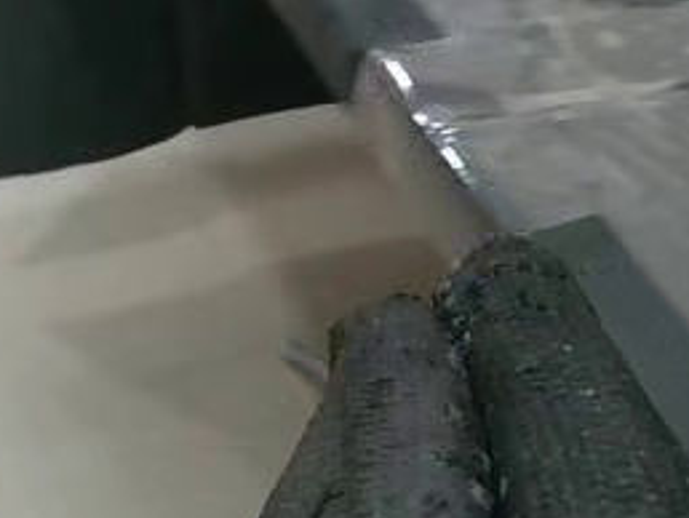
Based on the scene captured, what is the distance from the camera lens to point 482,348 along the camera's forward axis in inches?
3.11

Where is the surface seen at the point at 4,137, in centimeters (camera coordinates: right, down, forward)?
(-28.4, -10.2, 91.4)

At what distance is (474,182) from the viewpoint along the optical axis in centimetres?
23.5

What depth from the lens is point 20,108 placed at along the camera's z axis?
892mm

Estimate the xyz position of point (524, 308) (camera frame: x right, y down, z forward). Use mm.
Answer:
(14, 4, 82)

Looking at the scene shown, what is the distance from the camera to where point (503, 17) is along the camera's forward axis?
0.28 meters

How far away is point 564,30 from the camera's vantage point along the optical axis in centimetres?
27.7

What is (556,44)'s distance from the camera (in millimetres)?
273

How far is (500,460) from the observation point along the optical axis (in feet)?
0.23

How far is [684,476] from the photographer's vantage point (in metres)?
0.07

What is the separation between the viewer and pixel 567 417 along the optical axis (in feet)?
0.23
